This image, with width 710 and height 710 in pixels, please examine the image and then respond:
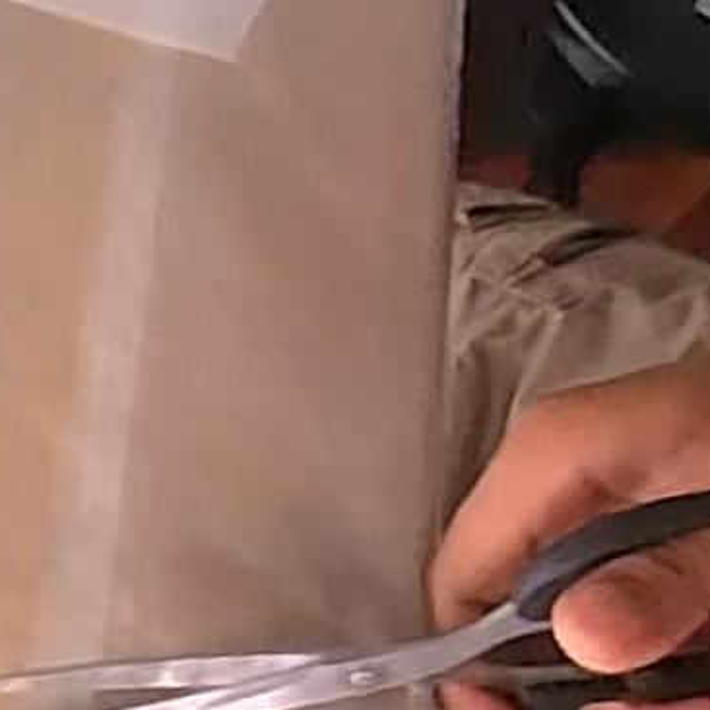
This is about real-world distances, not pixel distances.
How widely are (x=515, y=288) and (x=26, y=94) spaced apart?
0.317 metres

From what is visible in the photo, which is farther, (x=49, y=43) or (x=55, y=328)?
(x=49, y=43)

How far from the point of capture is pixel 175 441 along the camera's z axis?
0.348m

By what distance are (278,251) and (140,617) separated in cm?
9.9

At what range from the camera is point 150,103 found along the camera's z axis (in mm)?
386

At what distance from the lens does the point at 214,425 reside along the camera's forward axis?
0.350 metres

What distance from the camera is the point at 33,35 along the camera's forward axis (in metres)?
0.401

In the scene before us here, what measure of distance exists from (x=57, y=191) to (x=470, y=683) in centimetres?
16.6

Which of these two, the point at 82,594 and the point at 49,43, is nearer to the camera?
the point at 82,594

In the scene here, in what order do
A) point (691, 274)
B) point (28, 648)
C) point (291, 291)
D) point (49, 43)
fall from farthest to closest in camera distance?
1. point (691, 274)
2. point (49, 43)
3. point (291, 291)
4. point (28, 648)

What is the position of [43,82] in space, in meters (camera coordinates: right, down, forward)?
(-0.085, -0.074, 0.393)

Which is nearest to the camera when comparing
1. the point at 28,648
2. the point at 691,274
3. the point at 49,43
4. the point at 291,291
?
the point at 28,648

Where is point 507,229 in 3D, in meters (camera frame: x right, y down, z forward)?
(0.075, -0.061, 0.693)

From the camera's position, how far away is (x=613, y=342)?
0.623m

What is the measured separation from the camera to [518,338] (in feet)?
2.082

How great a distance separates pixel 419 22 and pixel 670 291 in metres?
0.277

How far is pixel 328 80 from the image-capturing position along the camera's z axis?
1.265 ft

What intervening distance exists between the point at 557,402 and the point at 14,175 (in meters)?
0.159

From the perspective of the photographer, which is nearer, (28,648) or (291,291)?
(28,648)

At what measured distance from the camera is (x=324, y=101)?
384 mm

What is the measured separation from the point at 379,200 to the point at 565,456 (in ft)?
0.302

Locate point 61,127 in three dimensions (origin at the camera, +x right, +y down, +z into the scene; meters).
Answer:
(-0.078, -0.061, 0.385)

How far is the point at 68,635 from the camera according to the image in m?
0.330
